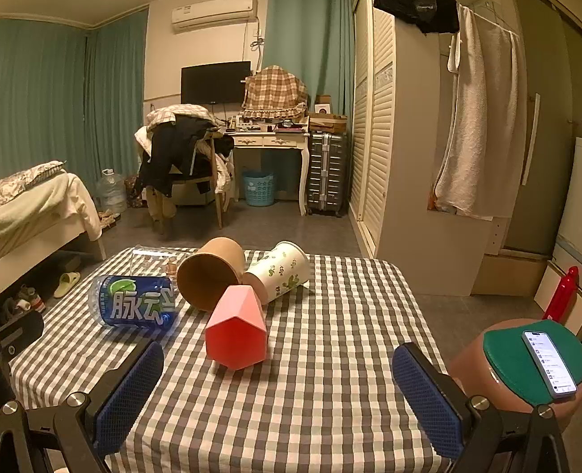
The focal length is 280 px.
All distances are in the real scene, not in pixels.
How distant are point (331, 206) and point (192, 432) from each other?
2257 mm

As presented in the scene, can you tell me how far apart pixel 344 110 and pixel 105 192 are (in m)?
2.456

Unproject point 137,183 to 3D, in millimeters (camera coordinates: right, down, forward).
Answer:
(-1128, -422, 1804)

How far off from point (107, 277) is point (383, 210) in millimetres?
1105

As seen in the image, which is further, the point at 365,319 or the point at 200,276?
the point at 200,276

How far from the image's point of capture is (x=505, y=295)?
51.05 inches

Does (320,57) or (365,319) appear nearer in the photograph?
(365,319)

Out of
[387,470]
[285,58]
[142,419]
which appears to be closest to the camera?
[387,470]

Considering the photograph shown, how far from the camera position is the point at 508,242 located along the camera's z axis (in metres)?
1.197

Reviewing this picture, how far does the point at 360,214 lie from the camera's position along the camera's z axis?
196.9cm

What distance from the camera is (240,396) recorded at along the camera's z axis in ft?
0.767

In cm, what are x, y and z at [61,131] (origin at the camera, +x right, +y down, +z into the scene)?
(-271.2, -136.1, 228.4)

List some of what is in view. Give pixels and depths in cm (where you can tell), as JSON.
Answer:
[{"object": "phone", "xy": [550, 362]}, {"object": "blue cut bottle cup", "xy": [134, 304], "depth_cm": 28.5}, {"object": "clear glass", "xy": [152, 259]}, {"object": "white leaf-print paper cup", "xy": [281, 272], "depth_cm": 37.1}, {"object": "pink faceted cup", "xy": [237, 330], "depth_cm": 24.7}, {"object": "brown paper cup", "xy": [210, 277], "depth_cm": 39.9}]

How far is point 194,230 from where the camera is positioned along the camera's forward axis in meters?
2.012

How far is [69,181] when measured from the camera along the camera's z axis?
45.78 inches

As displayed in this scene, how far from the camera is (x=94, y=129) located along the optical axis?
9.099 feet

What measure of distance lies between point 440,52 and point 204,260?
1.269 metres

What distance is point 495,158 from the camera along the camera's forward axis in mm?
969
